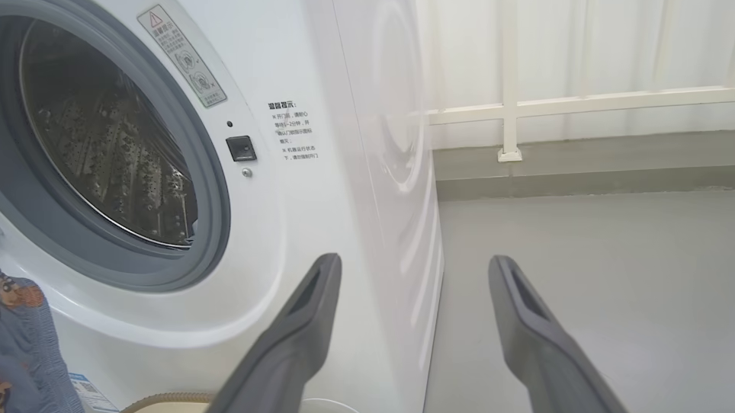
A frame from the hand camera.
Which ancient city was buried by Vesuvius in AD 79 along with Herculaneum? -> Pompeii was buried by the eruption along with Herculaneum.
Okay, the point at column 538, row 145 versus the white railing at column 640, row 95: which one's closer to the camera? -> the white railing at column 640, row 95
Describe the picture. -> A gripper is held in front of an open white front-loading washing machine, with a patterned blue cloth at the left and a pale railing behind a grey floor.
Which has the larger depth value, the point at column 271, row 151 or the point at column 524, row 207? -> the point at column 524, row 207
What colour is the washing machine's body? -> White
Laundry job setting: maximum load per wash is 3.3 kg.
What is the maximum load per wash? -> 3.3 kg
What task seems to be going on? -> The gripper seems to be handling laundry at a washing machine.
